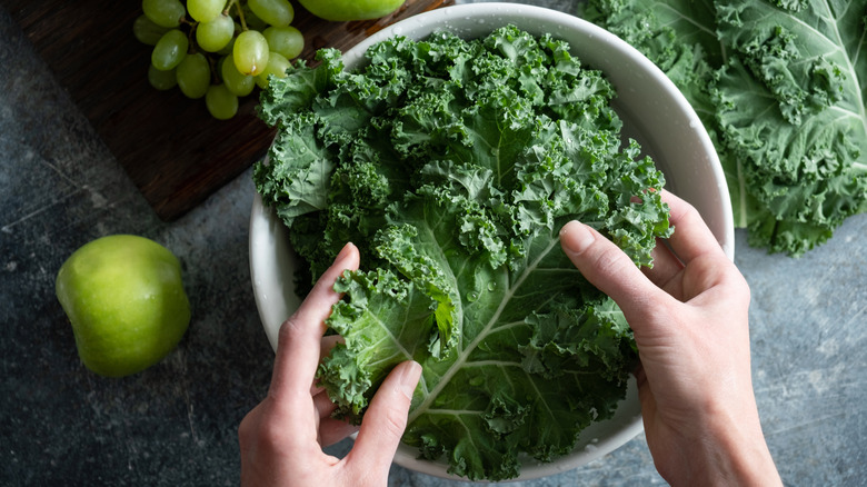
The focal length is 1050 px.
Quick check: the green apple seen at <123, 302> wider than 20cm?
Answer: nope
